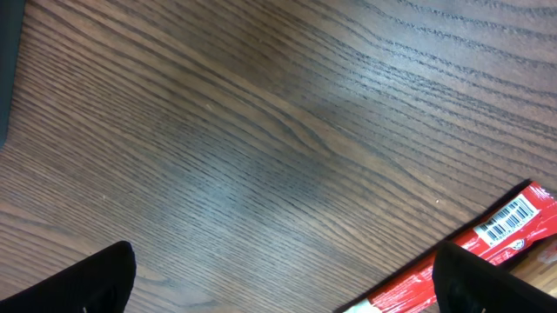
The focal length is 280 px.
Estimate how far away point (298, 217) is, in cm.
18.5
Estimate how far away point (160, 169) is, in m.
0.181
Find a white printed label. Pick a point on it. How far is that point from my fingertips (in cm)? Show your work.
Where the fingertips would meet: at (276, 257), depth ~ 9.5 cm
White printed label: at (517, 213), depth ~ 16.3 cm
Ahead = object depth - fingertip depth = 16.3 - 9.5 = 6.8 cm
Right of the fingertips ~ 14.0 cm
Down from the fingertips ~ -0.1 cm
Total distance = sqrt(ahead**2 + right**2 + down**2) = sqrt(6.8**2 + 14.0**2 + (-0.1)**2) = 15.6 cm
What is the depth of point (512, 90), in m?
0.147
